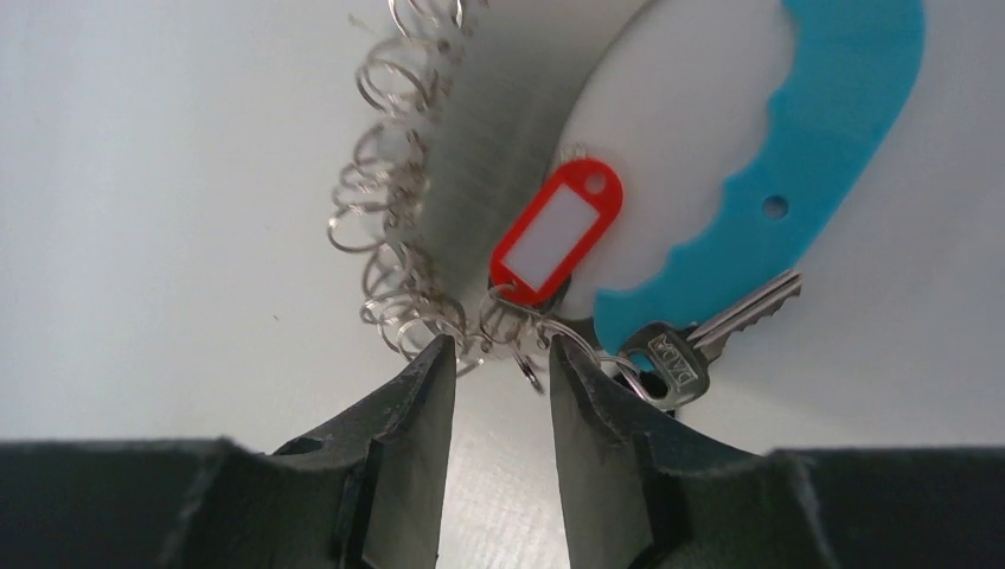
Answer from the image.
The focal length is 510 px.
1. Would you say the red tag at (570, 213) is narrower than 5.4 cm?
Yes
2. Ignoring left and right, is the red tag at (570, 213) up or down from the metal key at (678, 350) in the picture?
Up
